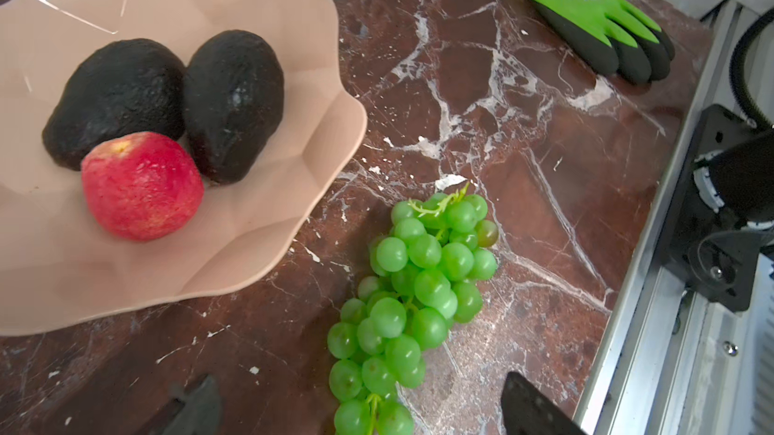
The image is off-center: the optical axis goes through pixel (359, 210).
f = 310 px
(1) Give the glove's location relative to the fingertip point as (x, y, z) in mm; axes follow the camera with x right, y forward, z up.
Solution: 213, 242, 256
